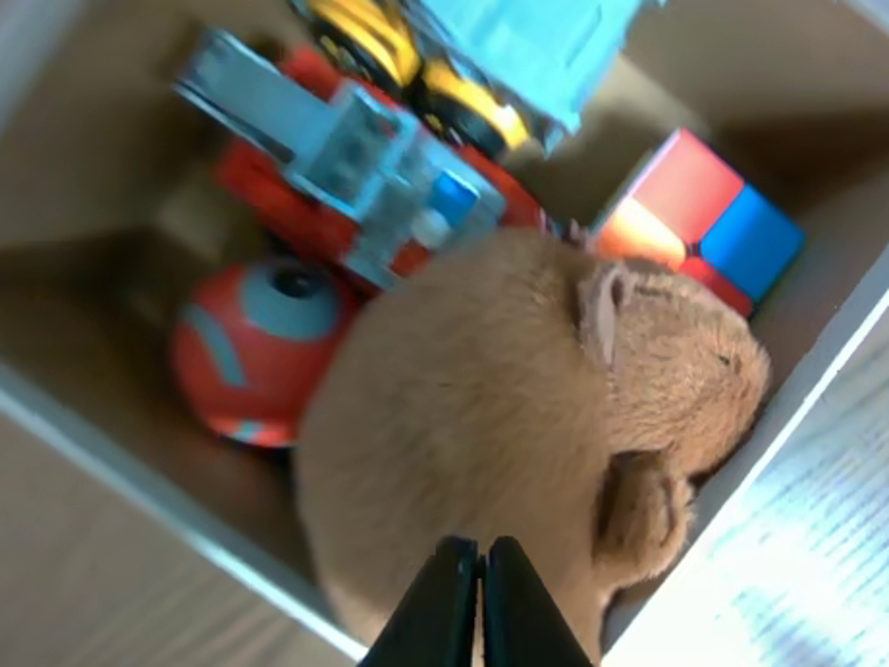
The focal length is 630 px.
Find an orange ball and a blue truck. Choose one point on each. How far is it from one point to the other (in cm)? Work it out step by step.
Orange ball: pixel (245, 347), depth ≈ 16.4 cm
Blue truck: pixel (523, 39), depth ≈ 16.3 cm
Difference across the image ≈ 10.9 cm
Depth difference = 16.4 - 16.3 = 0.1 cm
Total distance = sqrt(difference across the image^2 + depth difference^2) = sqrt(10.9^2 + 0.1^2) = 10.9 cm
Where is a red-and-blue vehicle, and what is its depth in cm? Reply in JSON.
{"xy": [363, 164], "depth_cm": 15.4}
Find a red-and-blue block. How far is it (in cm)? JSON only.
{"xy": [697, 203], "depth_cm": 17.6}
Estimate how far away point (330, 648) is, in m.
0.242
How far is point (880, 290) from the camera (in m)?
0.140
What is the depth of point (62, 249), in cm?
19.3
